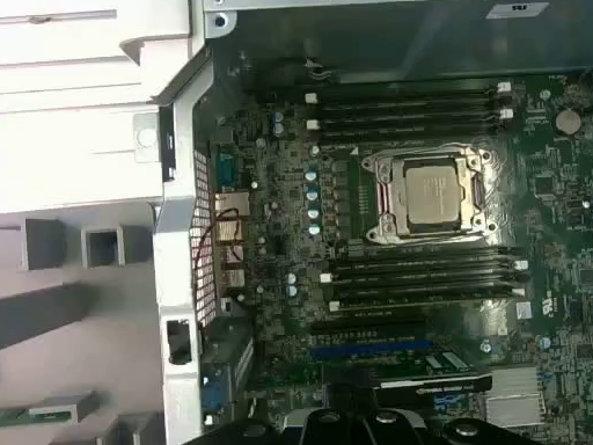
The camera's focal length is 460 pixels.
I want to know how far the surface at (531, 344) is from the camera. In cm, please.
35.1 centimeters
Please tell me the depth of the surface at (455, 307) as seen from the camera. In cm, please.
35.3 centimeters
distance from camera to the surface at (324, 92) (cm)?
35.7 centimeters
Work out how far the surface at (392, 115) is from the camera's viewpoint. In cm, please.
35.5 centimeters
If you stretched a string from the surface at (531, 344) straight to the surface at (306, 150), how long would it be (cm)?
23.3 centimeters
